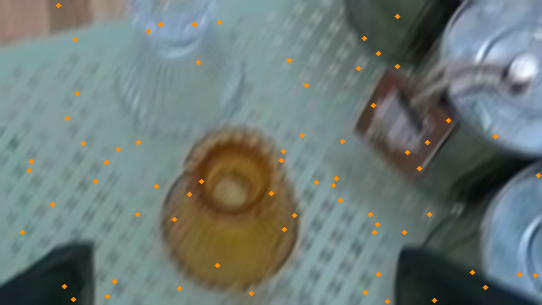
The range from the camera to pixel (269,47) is 35.4 cm.
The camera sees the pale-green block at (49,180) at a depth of 32.2 cm.
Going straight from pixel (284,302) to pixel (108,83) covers 15.0 cm.
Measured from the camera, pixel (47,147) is 32.7 cm away.
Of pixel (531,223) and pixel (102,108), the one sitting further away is pixel (102,108).
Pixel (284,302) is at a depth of 31.3 cm.
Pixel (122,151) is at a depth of 33.0 cm.
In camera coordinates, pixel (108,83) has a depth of 34.1 cm.
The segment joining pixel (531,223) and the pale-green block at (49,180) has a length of 22.5 cm.
